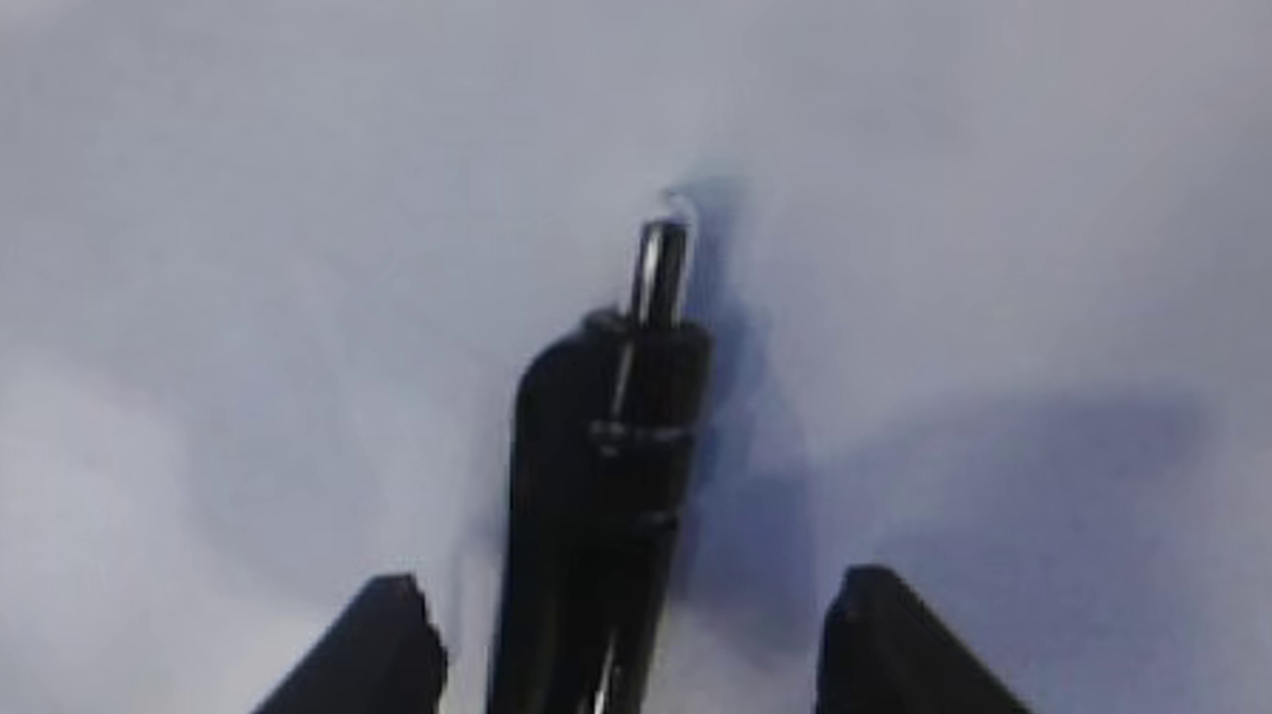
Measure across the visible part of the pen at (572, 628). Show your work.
Actual span ≈ 1.4 cm
Endpoints: (500, 615), (653, 643)
Span in pixels = √((653 - 500)² + (643 - 615)²) = 156 px
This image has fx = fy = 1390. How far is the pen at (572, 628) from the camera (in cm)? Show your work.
Depth = focal length · actual span / span in pixels = 1390 · 1.4 / 156 = 12.5 cm
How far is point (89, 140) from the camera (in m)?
0.127
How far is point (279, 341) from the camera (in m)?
0.129
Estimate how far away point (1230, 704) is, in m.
0.125
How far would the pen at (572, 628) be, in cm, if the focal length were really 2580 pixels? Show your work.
Depth = focal length · actual span / span in pixels = 2580 · 1.4 / 156 = 23.2 cm
